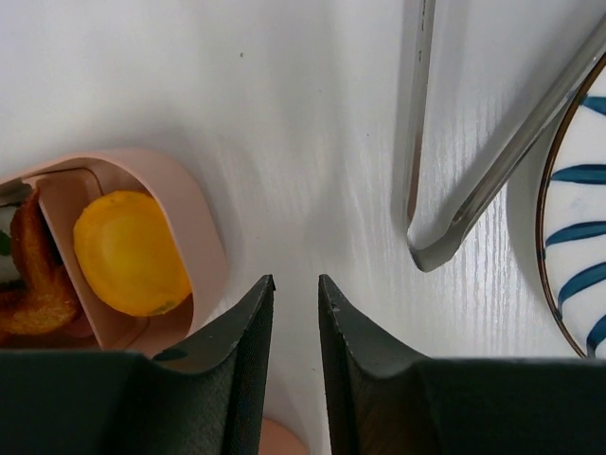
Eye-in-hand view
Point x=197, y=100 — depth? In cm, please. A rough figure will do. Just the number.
18
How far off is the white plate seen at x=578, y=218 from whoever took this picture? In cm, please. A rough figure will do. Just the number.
15
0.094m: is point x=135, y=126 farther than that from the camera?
Yes.
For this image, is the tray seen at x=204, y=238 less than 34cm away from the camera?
Yes.
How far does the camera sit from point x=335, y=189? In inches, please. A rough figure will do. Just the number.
7
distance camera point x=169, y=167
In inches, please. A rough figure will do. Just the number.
7
